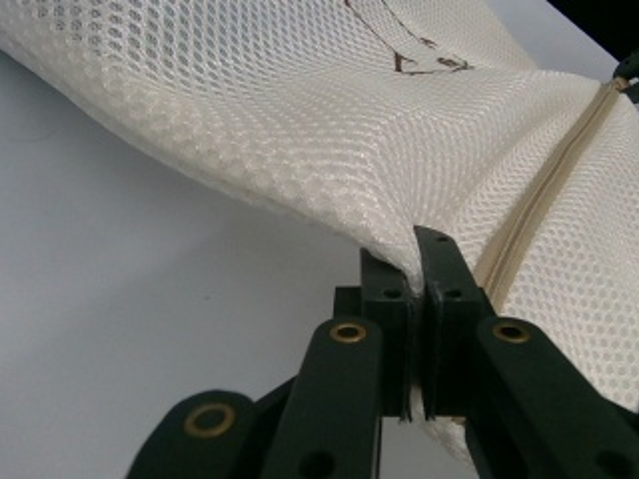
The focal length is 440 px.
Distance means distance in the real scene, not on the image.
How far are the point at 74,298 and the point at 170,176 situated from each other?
0.052 metres

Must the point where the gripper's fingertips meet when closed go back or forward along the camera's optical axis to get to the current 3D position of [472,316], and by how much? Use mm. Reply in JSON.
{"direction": "back", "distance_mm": 41}

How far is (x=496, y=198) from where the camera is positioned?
15.1cm

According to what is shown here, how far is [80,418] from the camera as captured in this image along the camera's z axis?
10.9 cm

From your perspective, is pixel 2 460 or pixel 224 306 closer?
pixel 2 460

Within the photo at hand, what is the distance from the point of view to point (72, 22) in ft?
0.332

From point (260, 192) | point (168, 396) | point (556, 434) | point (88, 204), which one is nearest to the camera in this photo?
point (556, 434)

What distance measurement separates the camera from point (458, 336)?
72 mm

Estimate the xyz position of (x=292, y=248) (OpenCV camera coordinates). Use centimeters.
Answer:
(-0.9, 0.3, 15.7)

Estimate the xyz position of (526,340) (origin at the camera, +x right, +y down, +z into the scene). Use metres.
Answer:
(0.032, 0.016, 0.064)

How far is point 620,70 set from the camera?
0.267m

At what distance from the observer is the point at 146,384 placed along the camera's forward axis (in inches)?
4.65

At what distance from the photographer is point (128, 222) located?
0.141 m

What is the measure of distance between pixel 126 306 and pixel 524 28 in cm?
40.8

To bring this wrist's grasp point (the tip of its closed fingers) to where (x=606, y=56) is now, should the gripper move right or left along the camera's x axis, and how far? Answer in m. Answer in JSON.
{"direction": "right", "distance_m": 0.288}

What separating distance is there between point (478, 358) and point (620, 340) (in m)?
0.081

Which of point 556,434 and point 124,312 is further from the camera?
point 124,312

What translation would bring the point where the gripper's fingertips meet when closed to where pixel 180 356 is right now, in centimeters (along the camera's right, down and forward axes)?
(-5.9, 2.5, 1.3)

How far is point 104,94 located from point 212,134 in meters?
0.027

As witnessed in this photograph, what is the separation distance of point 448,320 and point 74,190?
12.2 centimetres

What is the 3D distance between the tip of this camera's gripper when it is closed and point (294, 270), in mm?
50

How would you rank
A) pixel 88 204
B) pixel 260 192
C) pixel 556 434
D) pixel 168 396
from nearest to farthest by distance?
pixel 556 434, pixel 260 192, pixel 168 396, pixel 88 204

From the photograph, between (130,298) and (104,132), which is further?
(104,132)

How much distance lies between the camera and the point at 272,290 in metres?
0.146

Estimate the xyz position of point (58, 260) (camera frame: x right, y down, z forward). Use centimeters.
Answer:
(-7.2, 0.6, 12.8)

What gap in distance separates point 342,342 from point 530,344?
0.094 ft

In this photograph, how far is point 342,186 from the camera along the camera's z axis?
0.089 metres
